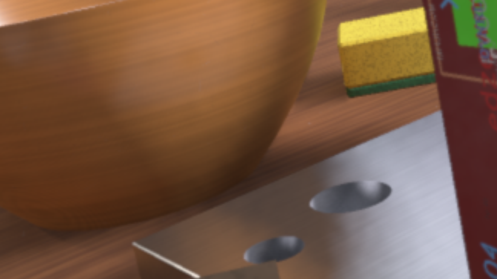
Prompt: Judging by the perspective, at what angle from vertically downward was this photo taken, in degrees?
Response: 74

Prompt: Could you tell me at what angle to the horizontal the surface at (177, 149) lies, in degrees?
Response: 56

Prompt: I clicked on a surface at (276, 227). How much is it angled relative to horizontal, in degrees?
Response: 0

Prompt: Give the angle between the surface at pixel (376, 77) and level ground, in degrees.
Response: 86

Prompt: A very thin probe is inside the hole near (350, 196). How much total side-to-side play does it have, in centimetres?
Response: 3.0

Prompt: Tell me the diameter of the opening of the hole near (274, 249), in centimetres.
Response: 2.0

